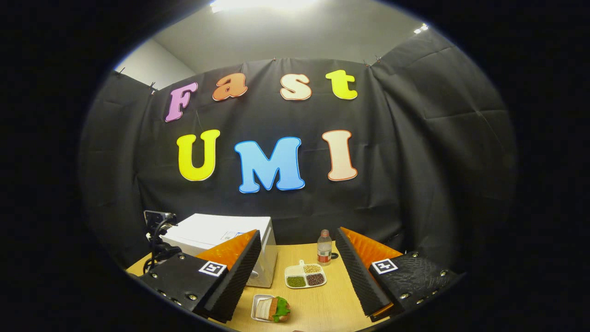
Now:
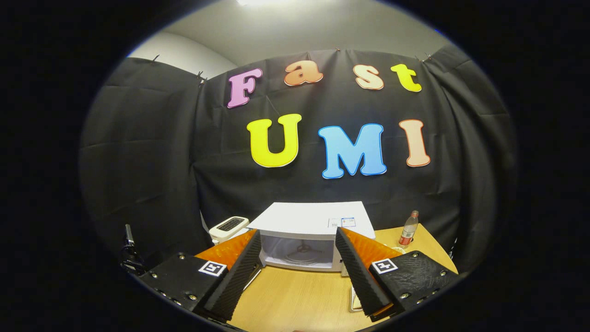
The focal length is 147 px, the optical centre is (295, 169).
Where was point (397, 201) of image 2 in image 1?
[320, 216]
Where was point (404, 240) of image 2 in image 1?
[321, 258]
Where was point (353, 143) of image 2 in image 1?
[268, 157]
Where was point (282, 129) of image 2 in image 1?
[203, 144]
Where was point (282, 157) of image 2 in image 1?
[202, 172]
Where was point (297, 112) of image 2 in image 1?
[217, 128]
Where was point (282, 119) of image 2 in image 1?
[204, 134]
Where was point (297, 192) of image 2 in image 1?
[217, 204]
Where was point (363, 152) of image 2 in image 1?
[279, 167]
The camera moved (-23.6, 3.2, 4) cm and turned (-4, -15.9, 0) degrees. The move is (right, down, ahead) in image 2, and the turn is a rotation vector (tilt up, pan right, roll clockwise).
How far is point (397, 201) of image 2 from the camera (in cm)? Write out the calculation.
Same point in image 1: (320, 216)
Lens distortion: too large to triangulate
Depth by eye ≈ 67.3 cm
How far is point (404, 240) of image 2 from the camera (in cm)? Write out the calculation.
Same point in image 1: (321, 258)
Lens distortion: too large to triangulate
Depth by eye ≈ 44.5 cm
